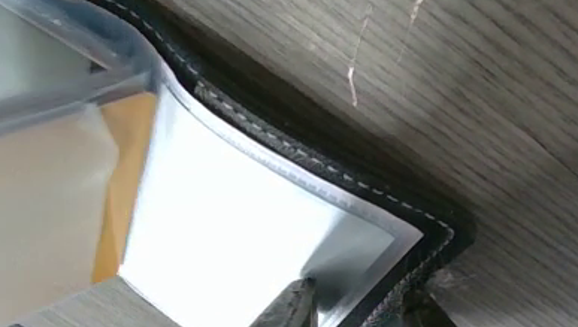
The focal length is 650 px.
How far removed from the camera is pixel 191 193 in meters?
0.145

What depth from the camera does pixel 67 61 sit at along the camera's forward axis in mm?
133

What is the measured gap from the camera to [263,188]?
132 millimetres

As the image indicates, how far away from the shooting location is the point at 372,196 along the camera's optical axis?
11.8 cm

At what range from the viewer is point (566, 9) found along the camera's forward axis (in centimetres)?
8.4

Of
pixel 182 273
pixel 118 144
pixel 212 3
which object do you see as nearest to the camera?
pixel 212 3

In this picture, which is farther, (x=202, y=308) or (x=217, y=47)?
(x=202, y=308)

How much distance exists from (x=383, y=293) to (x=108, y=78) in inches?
2.71

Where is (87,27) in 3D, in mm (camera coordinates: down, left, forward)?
(-25, 36, 126)

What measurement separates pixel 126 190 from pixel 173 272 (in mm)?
34

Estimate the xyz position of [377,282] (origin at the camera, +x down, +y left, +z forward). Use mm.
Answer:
(25, -19, 133)

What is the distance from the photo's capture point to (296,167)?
0.123 meters

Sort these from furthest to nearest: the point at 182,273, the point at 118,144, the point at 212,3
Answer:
the point at 182,273, the point at 118,144, the point at 212,3

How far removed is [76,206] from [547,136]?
9.7cm

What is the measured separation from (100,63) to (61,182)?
0.025m

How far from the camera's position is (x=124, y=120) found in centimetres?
13.1

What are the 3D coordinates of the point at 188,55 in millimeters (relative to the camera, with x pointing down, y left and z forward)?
(-19, 18, 122)

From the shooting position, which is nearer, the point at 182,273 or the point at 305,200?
the point at 305,200

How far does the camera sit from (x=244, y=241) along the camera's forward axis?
147 millimetres

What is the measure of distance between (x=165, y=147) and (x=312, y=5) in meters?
0.051

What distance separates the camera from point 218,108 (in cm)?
12.3
